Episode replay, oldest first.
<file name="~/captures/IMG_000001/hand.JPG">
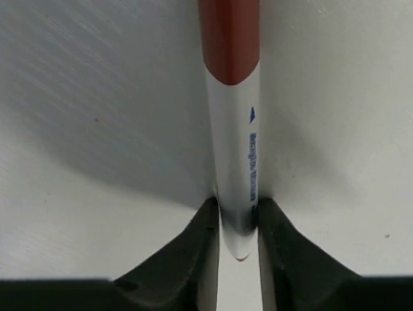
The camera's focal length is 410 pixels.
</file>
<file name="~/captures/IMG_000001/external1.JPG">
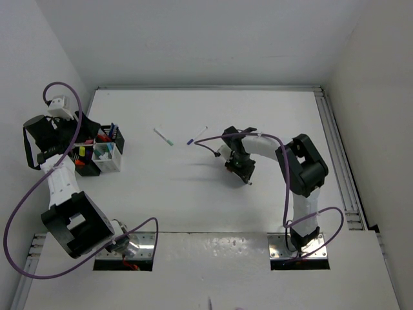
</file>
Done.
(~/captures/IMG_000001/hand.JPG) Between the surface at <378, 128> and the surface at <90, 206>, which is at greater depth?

I think the surface at <90, 206>.

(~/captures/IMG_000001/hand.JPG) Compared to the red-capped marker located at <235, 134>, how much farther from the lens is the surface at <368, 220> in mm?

Roughly 41 mm farther from the camera.

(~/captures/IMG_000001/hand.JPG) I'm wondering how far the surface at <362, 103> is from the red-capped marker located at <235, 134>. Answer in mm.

About 34 mm apart.

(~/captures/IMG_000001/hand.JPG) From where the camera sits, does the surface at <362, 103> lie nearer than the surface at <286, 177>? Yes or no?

Yes

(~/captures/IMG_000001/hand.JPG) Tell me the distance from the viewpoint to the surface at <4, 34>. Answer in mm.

Somewhere near 96 mm.

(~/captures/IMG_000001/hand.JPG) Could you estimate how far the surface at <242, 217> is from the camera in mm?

That's 139 mm.

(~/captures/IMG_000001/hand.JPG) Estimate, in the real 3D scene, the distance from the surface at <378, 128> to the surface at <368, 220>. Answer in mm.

Straight line: 52 mm.

